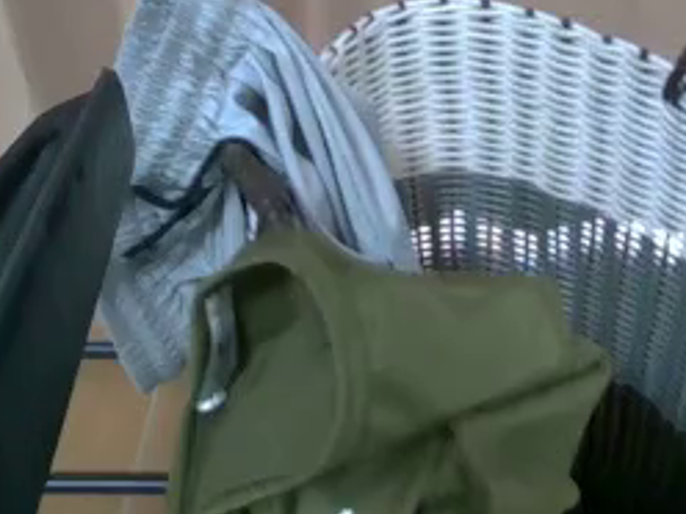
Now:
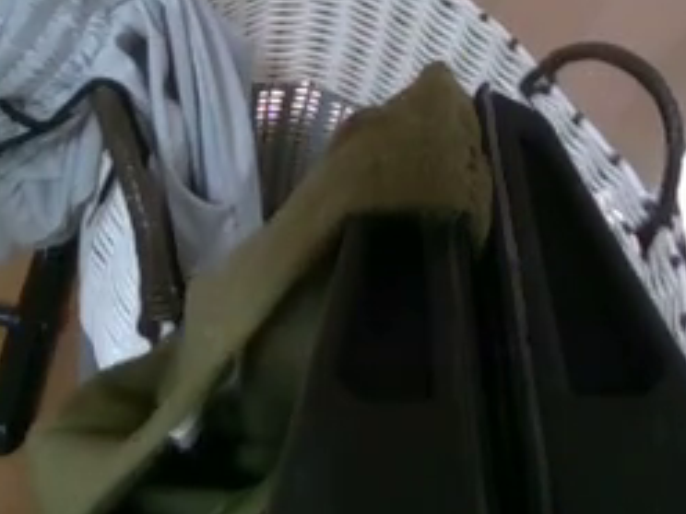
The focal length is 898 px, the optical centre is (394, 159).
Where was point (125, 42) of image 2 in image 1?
[245, 100]
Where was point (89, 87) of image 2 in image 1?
[217, 148]
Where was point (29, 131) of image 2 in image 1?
[170, 215]
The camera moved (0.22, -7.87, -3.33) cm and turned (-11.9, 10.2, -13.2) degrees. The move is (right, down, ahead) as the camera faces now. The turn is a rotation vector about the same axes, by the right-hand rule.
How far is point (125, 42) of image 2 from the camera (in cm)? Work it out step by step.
Same point in image 1: (245, 100)
Lens distortion: small
With the camera's turn undone = (245, 100) rotated by (11.9, -10.2, 13.2) degrees = (107, -155)
Shift in y = -155 - 42 = -197 px
Pixels from centre = -155 - 159 = -314 px
Depth = (focal length * move down - pixels from centre * move ahead) / shift = (898 * (-7.87) - (-314) * (-3.33)) / (-197) = (-7067.26 - 1045.62) / (-197) = -8112.88 / (-197) = 41.2 cm
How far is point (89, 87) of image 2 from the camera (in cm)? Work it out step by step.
Same point in image 1: (217, 148)
Lens distortion: small
With the camera's turn undone = (217, 148) rotated by (11.9, -10.2, 13.2) degrees = (66, -110)
Shift in y = -110 - 87 = -197 px
Pixels from centre = -110 - 159 = -269 px
Depth = (focal length * move down - pixels from centre * move ahead) / shift = (898 * (-7.87) - (-269) * (-3.33)) / (-197) = (-7067.26 - 895.77) / (-197) = -7963.03 / (-197) = 40.4 cm
